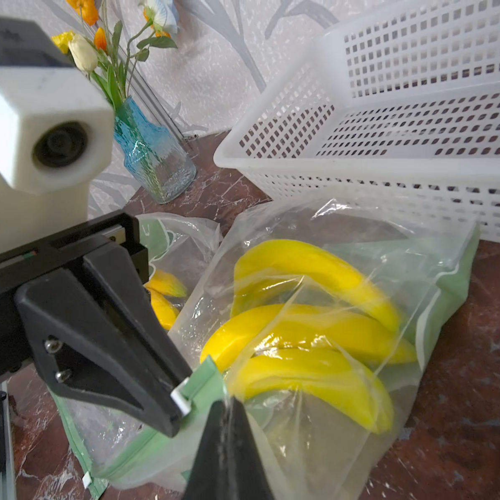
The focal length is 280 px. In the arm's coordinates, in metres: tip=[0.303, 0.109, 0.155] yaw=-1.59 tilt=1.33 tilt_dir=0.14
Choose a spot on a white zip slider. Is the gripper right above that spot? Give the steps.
White zip slider: at (180, 398)
Spot straight below the gripper: (352, 492)
Gap right in the picture ≈ -0.022 m
Gap up in the picture ≈ 0.010 m
Picture right, in the arm's axes = (cos(yaw), sin(yaw)) = (cos(-1.59), sin(-1.59)) = (-0.019, -1.000)
Picture up, in the arm's axes = (-sin(yaw), cos(yaw)) = (1.000, -0.019)
Move = gap right × picture right + gap up × picture up = -0.022 × (-0.019, -1.000) + 0.010 × (1.000, -0.019) = (0.010, 0.022) m
New position = tip + move = (0.303, 0.109) + (0.010, 0.022) = (0.313, 0.131) m
Distance to move = √(0.010² + 0.022²) = 0.024 m
Lined up (within 0.02 m)? 0.024 ≥ 0.02, so no
